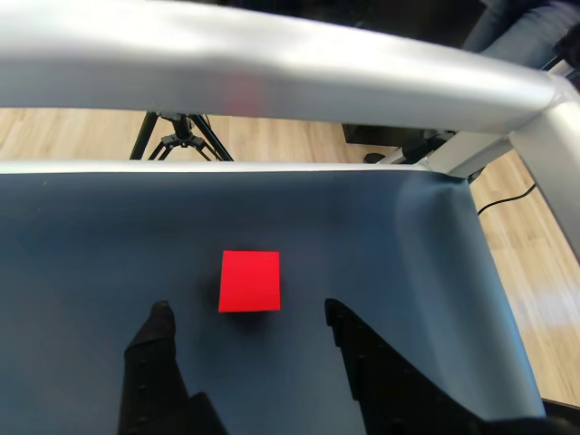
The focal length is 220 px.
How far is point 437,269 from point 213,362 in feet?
0.66

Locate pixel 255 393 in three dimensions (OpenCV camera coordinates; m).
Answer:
(-0.019, 0.115, 0.146)

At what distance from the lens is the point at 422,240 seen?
211 millimetres

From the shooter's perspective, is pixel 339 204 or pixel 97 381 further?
pixel 339 204

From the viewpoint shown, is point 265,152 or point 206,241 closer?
point 206,241

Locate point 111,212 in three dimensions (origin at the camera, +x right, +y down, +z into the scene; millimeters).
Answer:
(-129, -4, 166)

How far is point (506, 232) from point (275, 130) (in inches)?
59.52

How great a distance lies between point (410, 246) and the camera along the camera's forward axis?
8.12 inches

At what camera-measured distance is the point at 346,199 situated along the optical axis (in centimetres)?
20.8

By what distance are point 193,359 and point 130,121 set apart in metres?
1.23

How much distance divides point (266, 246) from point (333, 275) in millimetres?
59

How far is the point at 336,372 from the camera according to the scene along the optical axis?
159 mm

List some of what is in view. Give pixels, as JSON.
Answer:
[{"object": "cube", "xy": [251, 282]}]

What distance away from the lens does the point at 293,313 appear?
6.57 inches

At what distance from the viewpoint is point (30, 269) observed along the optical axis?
5.71 inches

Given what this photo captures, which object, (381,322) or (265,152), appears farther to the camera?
(265,152)

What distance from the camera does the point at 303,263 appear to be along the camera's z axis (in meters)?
0.18

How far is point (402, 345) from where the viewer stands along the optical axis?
0.17 m
